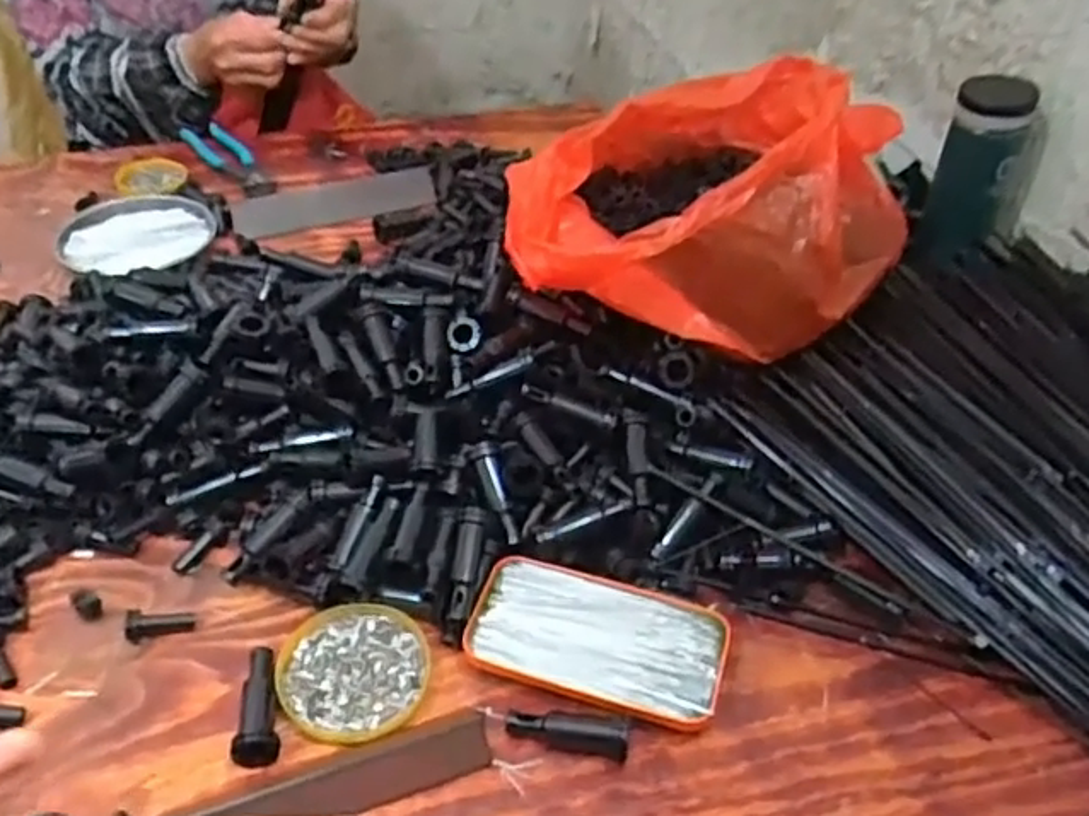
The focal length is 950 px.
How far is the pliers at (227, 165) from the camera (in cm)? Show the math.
Edge pixels: (187, 127), (272, 193)
Physical size across the view ≈ 11.2 cm
Apparent size = √((272 − 187)² + (193 − 127)²) = 108 px
Depth = focal length × physical size ÷ apparent size = 950 × 11.2 ÷ 108 = 98.5 cm
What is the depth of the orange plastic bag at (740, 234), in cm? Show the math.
Edge pixels: (505, 216), (905, 216)
Physical size across the view ≈ 30.8 cm
Apparent size = 905 − 505 = 400 px
Depth = focal length × physical size ÷ apparent size = 950 × 30.8 ÷ 400 = 73.2 cm
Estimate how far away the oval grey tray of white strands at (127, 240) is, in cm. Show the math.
Edge pixels: (55, 247), (218, 223)
Physical size across the view ≈ 15.1 cm
Apparent size = √((218 − 55)² + (247 − 223)²) = 165 px
Depth = focal length × physical size ÷ apparent size = 950 × 15.1 ÷ 165 = 86.9 cm
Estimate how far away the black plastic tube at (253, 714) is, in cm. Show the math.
Edge pixels: (271, 648), (248, 768)
Physical size across the view ≈ 6.7 cm
Apparent size = √((271 − 248)² + (768 − 648)²) = 122 px
Depth = focal length × physical size ÷ apparent size = 950 × 6.7 ÷ 122 = 52.2 cm
